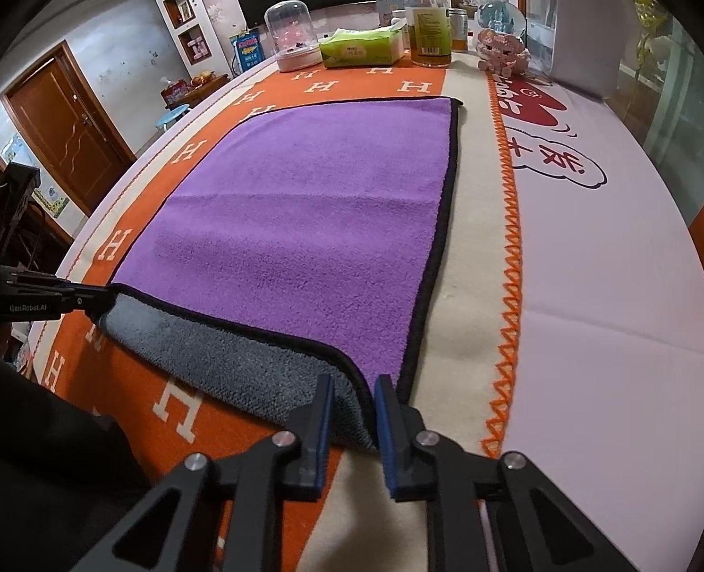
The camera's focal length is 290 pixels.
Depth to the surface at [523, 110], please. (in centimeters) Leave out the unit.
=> 27.6
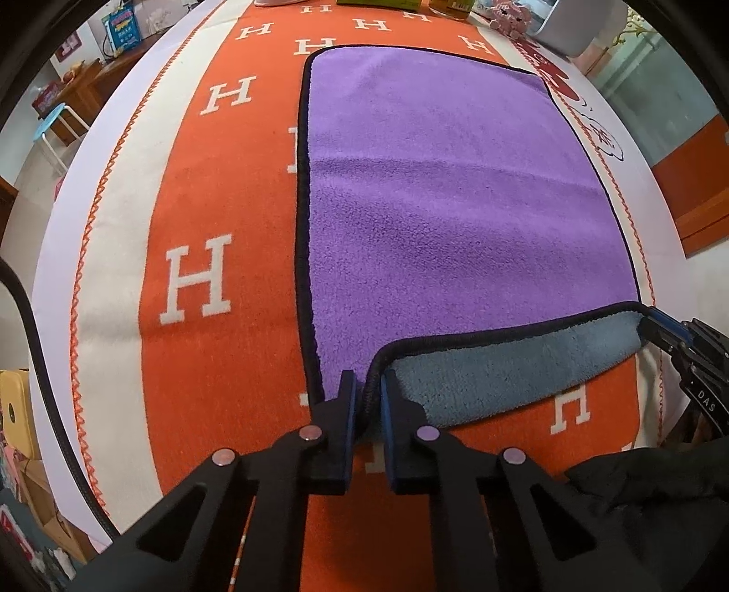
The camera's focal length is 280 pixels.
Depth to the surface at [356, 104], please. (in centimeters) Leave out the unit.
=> 16.8
